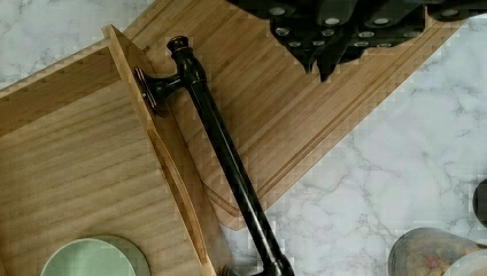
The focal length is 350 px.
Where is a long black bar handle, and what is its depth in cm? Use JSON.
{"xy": [224, 150], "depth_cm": 36.7}
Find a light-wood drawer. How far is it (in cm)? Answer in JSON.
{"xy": [69, 155], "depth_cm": 44.5}
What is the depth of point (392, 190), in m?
0.438
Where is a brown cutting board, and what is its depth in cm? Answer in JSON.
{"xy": [276, 104], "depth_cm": 44.4}
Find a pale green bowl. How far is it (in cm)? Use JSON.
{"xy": [94, 259], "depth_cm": 42.6}
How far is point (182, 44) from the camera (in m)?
0.391
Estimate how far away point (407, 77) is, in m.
0.442
